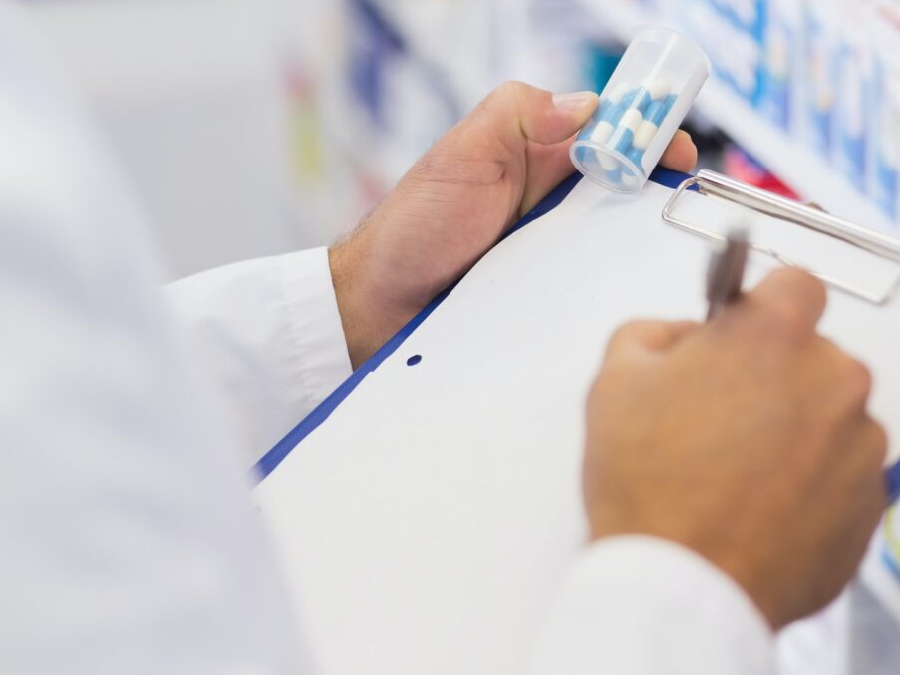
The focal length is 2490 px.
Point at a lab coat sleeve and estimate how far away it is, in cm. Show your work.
Location: (264, 341)
Endpoints: (254, 261), (277, 441)
Size in pixels = sqrt((277 - 254)**2 + (441 - 261)**2) = 181 px
Real size ~ 7.5 cm
Distance from the camera = focal length * real size / size in pixels = 2490 * 7.5 / 181 = 103.2 cm
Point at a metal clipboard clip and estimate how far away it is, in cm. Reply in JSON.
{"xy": [803, 220], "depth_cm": 94.5}
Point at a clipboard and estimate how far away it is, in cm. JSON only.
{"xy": [845, 286], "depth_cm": 91.5}
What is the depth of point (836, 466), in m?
0.82
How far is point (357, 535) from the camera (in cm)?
90.5
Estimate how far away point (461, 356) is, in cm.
96.0
